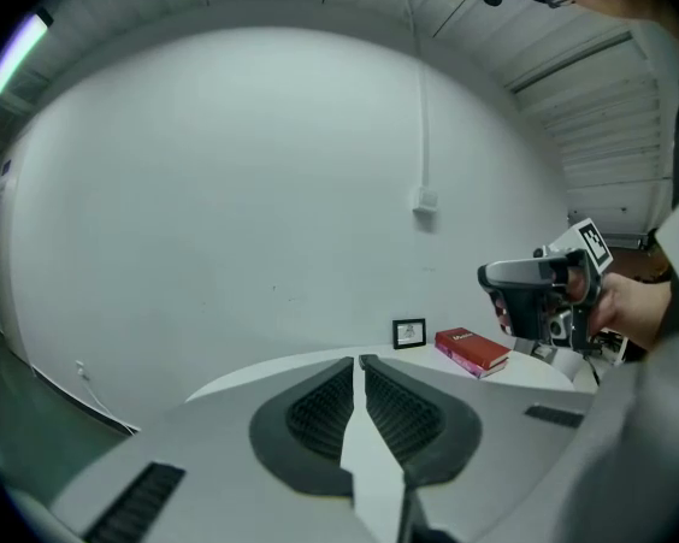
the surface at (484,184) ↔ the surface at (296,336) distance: 1123 millimetres
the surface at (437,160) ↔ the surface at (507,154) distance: 673 millimetres
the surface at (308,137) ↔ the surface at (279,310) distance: 602 millimetres
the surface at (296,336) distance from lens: 613 millimetres
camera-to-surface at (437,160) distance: 650 millimetres
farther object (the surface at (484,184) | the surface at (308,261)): the surface at (484,184)
